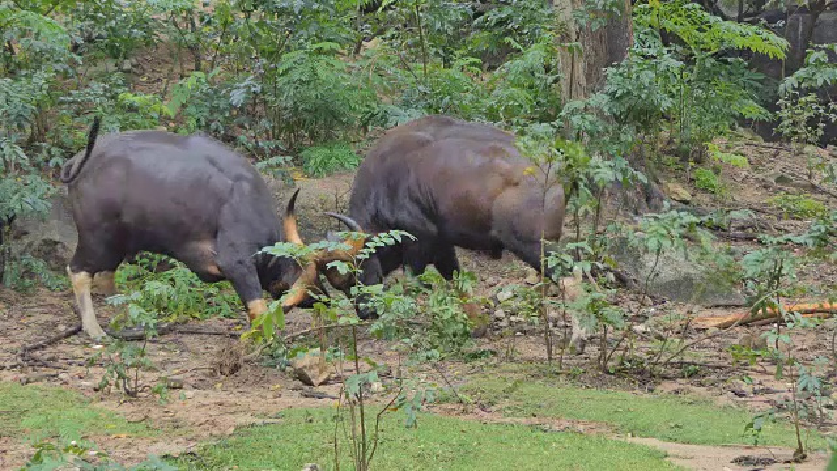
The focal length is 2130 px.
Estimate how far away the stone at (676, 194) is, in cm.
2328.1
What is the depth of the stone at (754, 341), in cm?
1460.9
